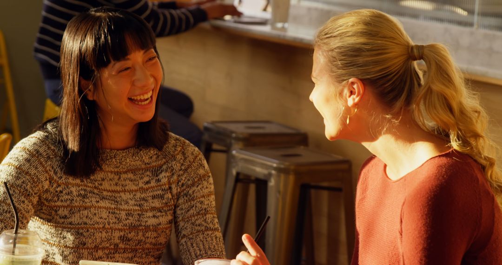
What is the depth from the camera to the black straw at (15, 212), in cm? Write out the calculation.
Edge pixels: (5, 182), (14, 253)
True size across the view ≈ 14.7 cm
Apparent size = sqrt((14 - 5)^2 + (253 - 182)^2) = 72 px
Focal length ≈ 1200 px
Distance from the camera = focal length * true size / apparent size = 1200 * 14.7 / 72 = 245.0 cm
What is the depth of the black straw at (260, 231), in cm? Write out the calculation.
Edge pixels: (269, 215), (255, 242)
True size across the view ≈ 6.3 cm
Apparent size = sqrt((269 - 255)^2 + (242 - 215)^2) = 30 px
Distance from the camera = focal length * true size / apparent size = 1200 * 6.3 / 30 = 252.0 cm
